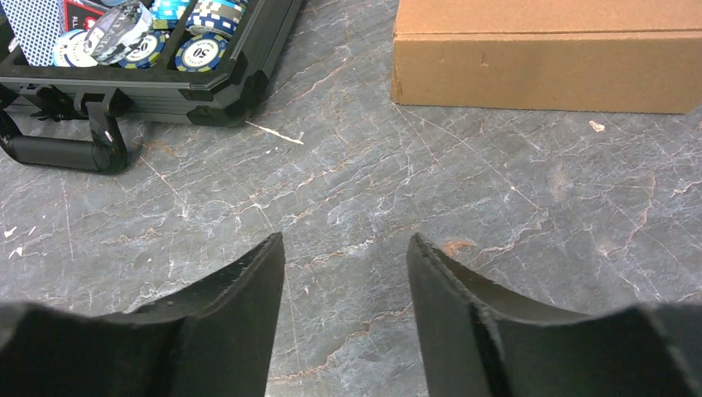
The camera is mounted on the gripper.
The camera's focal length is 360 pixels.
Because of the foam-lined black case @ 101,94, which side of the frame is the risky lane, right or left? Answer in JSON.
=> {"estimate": "left"}
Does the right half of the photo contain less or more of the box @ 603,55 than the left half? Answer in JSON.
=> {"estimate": "more"}
